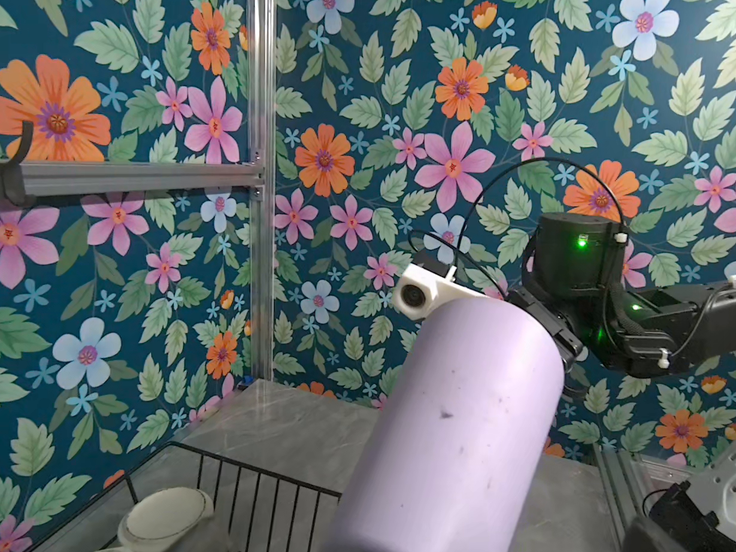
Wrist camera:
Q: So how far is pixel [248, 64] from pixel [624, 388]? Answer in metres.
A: 0.884 metres
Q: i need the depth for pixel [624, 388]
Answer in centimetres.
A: 69.6 centimetres
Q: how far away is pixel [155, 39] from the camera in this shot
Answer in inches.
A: 23.9 inches
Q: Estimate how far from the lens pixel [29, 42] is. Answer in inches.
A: 18.8 inches
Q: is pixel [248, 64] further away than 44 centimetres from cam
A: yes
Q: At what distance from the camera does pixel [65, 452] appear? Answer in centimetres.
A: 56.1 centimetres
